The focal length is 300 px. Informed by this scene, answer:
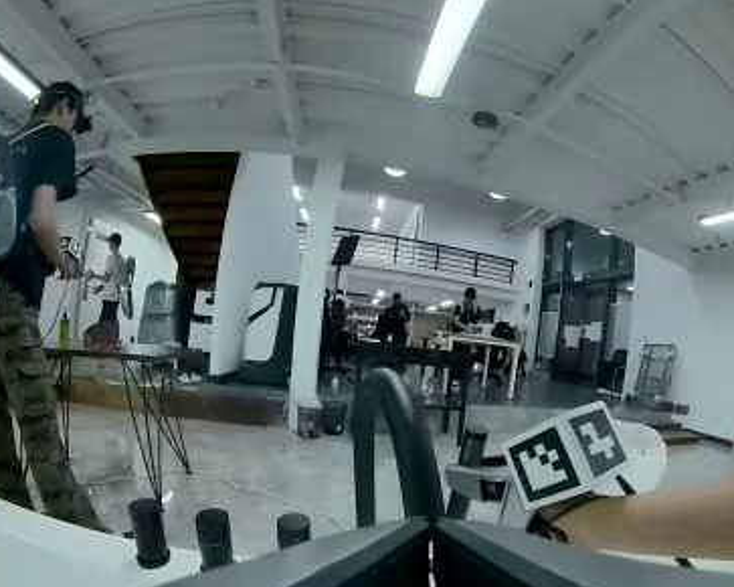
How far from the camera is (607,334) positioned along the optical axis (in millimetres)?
4418

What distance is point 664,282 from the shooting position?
3.69 m

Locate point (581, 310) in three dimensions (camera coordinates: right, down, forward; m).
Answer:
(4.004, 0.158, 4.936)

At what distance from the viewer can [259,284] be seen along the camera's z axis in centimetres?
328.3

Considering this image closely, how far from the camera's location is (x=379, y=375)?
0.24m

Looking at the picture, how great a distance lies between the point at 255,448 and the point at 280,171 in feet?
11.38

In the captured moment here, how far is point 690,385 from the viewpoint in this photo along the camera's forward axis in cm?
286.8

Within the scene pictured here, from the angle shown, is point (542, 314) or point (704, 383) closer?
point (704, 383)

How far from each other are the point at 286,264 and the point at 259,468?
3437 millimetres

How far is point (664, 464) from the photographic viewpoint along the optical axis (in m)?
0.30

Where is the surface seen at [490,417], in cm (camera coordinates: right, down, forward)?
(128.7, 128.7, 284.3)

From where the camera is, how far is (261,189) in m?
3.63

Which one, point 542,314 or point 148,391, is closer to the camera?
point 148,391

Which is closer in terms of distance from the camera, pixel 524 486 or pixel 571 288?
pixel 524 486

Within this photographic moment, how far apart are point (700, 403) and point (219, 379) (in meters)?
6.26

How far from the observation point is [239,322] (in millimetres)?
3273

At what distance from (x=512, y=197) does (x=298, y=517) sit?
3.56m

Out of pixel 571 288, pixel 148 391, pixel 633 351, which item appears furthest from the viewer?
pixel 571 288

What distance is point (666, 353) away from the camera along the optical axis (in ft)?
11.12

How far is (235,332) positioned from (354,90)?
8.270 ft

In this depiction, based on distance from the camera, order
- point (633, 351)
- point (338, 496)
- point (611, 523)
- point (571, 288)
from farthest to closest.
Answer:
point (571, 288) → point (633, 351) → point (338, 496) → point (611, 523)

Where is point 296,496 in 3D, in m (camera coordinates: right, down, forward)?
(-0.434, 1.088, 1.451)

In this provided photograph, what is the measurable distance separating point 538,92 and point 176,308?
4.36 m
